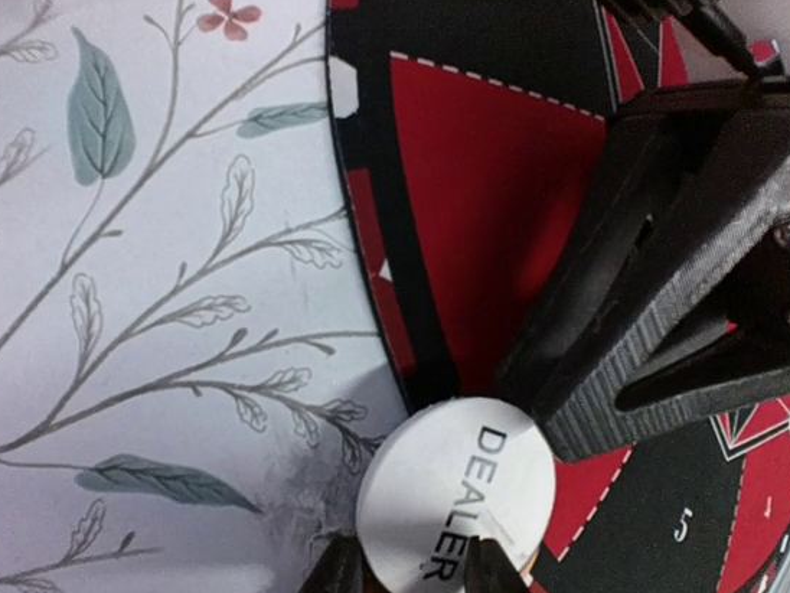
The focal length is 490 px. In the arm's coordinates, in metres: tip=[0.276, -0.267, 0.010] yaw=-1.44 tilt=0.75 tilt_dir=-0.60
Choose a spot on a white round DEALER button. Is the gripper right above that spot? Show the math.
White round DEALER button: pixel (464, 471)
Going straight down, the gripper lands at: (415, 558)
Offset right in the picture ≈ 0.008 m
Offset up in the picture ≈ 0.020 m
Picture right, in the arm's axes = (cos(yaw), sin(yaw)) = (cos(-1.44), sin(-1.44)) = (0.130, -0.991)
Picture up, in the arm's axes = (-sin(yaw), cos(yaw)) = (0.991, 0.130)
Move = offset right * picture right + offset up * picture up = 0.008 * (0.130, -0.991) + 0.020 * (0.991, 0.130) = (0.021, -0.005) m
Goal = tip + move = (0.276, -0.267) + (0.021, -0.005) = (0.297, -0.272) m
Distance to move = sqrt(0.021^2 + (-0.005)^2) = 0.022 m
Lined up (within 0.02 m)? 0.022 >= 0.02, so no
